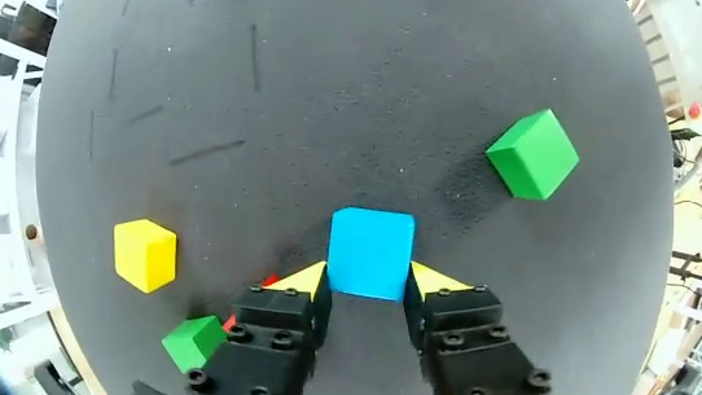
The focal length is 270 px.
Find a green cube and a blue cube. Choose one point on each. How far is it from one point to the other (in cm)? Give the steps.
Green cube: at (534, 156), depth ≈ 9.9 cm
Blue cube: at (371, 241), depth ≈ 9.9 cm
Offset in the image plane ≈ 7.6 cm
Depth offset = 9.9 − 9.9 = 0.0 cm
Straight-line distance = √(offset in the image plane² + depth offset²) = √(7.6² + 0.0²) = 7.6 cm
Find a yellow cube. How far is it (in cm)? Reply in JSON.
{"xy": [143, 244], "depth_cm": 10.2}
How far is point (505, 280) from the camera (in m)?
0.12
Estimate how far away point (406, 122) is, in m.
0.13
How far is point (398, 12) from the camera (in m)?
0.13
